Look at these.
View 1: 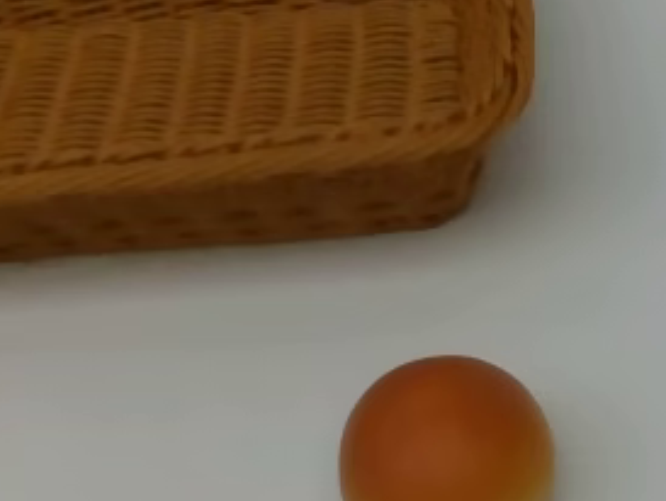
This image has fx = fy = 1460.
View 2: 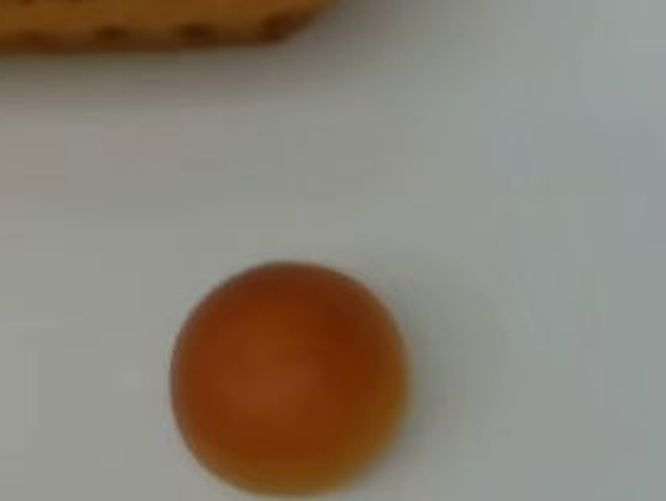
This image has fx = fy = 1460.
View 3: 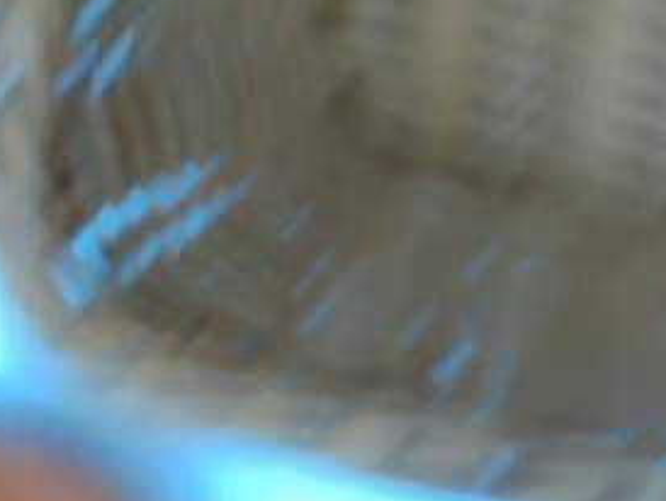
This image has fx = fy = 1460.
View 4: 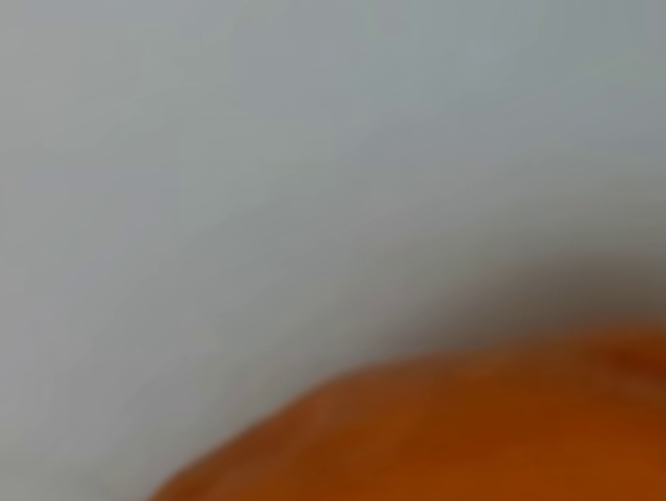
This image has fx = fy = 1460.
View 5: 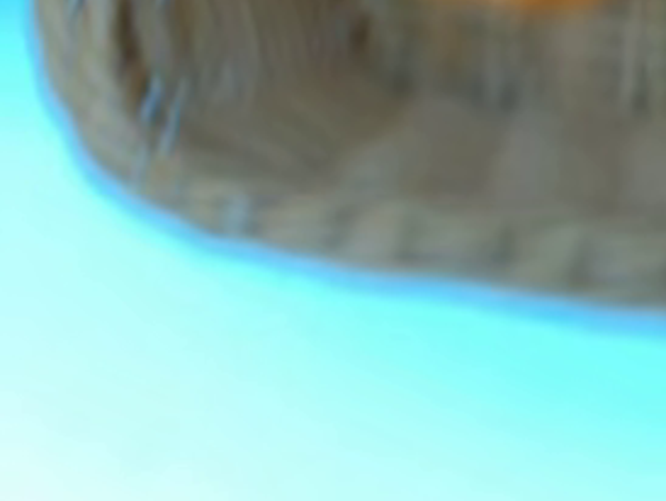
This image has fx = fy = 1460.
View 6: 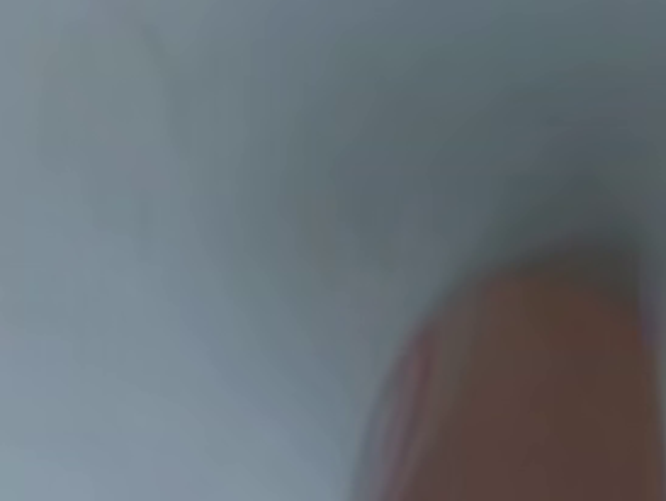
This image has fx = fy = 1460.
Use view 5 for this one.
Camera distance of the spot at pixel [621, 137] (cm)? 25 cm
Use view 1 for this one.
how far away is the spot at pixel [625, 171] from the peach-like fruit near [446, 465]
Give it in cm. 18 cm
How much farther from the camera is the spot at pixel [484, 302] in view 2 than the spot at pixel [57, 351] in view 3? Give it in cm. 26 cm
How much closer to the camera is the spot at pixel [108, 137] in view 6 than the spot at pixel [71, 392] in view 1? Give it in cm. 35 cm
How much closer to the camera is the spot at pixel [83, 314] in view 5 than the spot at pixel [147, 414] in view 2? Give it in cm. 14 cm
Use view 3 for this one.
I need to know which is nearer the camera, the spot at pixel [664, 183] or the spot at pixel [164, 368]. the spot at pixel [164, 368]
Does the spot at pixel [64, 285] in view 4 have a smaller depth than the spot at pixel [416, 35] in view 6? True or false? true
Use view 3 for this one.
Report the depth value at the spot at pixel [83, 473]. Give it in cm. 25 cm
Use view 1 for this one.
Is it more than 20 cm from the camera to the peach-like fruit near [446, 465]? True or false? true
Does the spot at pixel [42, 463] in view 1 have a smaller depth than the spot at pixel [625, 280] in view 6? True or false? false
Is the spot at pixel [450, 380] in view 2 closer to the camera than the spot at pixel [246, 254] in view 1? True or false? true
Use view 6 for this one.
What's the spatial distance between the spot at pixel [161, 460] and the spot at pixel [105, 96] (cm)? 4 cm
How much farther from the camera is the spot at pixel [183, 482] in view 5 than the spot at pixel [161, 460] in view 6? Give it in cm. 11 cm
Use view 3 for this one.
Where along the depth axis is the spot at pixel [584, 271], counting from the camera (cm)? 21 cm
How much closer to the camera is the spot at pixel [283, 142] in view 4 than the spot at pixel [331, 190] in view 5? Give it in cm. 8 cm
